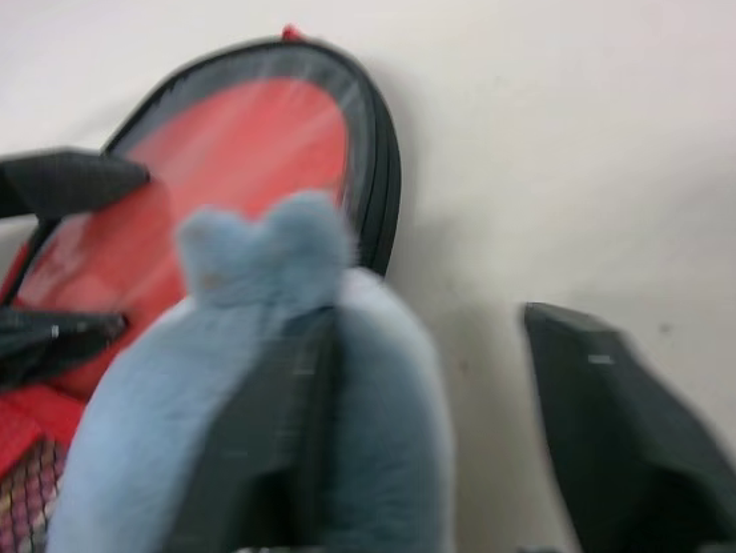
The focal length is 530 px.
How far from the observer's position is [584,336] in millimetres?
79

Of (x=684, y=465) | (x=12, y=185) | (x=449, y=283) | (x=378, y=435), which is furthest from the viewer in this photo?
(x=12, y=185)

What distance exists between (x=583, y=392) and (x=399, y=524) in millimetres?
35

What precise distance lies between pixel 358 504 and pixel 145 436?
39 mm

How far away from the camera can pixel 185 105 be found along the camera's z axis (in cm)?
23.1

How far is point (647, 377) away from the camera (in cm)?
7.2

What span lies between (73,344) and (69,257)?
0.075 m

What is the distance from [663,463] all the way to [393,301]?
53 millimetres

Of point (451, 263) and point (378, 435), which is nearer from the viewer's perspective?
point (378, 435)

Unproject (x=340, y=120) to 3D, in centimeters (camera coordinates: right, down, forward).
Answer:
(-0.9, -5.2, 17.5)

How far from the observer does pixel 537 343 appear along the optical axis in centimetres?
9.7

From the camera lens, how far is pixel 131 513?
85mm

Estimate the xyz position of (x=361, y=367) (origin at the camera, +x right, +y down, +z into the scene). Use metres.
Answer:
(-0.001, 0.015, 0.090)

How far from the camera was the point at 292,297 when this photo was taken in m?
0.098

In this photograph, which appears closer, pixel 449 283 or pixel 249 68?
pixel 449 283

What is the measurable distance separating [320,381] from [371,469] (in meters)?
0.017

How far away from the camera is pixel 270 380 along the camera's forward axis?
7.4 centimetres

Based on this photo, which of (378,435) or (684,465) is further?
(378,435)

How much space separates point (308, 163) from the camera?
0.565 ft

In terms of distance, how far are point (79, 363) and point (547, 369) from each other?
0.437 ft

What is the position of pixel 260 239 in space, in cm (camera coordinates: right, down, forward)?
(-2.1, -0.7, 10.3)

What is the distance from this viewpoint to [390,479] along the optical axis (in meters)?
0.084

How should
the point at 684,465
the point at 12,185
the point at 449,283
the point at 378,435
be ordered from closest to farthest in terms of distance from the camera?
the point at 684,465
the point at 378,435
the point at 449,283
the point at 12,185
